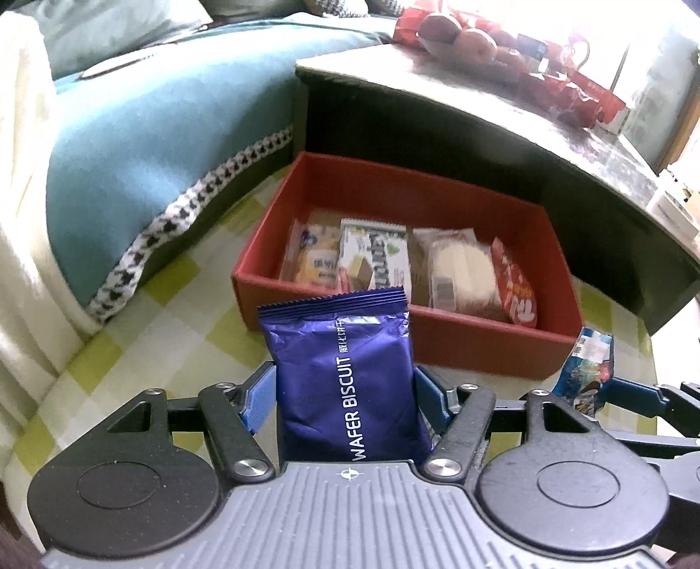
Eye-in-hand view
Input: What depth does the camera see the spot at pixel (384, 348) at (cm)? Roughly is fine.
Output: roughly 15 cm
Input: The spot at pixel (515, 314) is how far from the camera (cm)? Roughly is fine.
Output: roughly 26 cm
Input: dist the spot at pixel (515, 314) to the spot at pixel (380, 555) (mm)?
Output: roughly 264 mm
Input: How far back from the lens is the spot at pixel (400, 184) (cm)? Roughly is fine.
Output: roughly 34 cm
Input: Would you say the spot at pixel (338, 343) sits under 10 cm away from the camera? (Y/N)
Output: N
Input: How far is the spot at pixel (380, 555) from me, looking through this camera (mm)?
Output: roughly 39 mm
